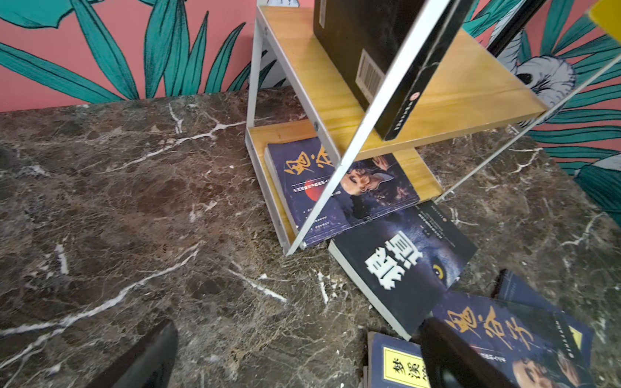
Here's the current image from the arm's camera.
Along the viewing direction, how far away is the spot at pixel x=8, y=319 in metres?
Answer:
0.244
Along the viewing direction, how far away is the spot at pixel x=28, y=359 in metres?
Answer:
0.235
Along the viewing direction, how far away is the spot at pixel x=292, y=342 in metres?
Answer:
0.304
Along the viewing direction, how far away is the spot at pixel x=482, y=312 in metres?
Answer:
0.367
Along the viewing direction, how far away is the spot at pixel x=70, y=65 in metres?
Answer:
0.349
